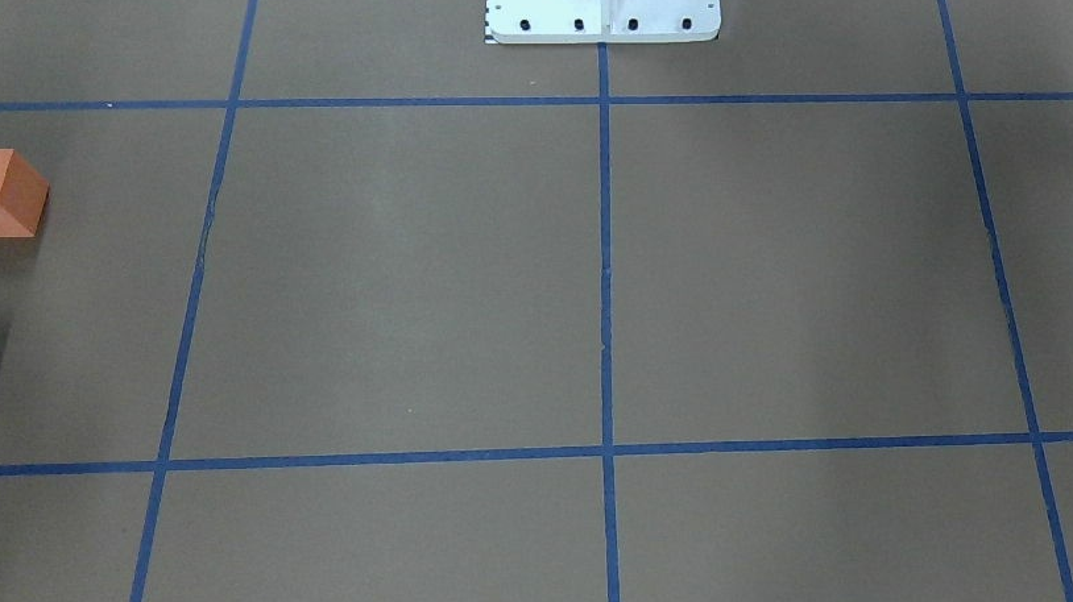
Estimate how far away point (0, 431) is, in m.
0.81
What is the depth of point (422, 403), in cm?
84.4
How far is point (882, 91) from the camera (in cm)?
101.8
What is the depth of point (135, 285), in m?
0.88
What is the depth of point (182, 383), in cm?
84.3
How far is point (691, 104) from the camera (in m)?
1.00
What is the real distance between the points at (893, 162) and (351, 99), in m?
0.59
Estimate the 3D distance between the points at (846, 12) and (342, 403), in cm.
71.2
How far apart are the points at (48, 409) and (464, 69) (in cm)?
52.6
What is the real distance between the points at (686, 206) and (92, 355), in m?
0.58
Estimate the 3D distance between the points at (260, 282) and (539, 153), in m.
0.31
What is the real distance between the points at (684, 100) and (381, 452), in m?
0.49
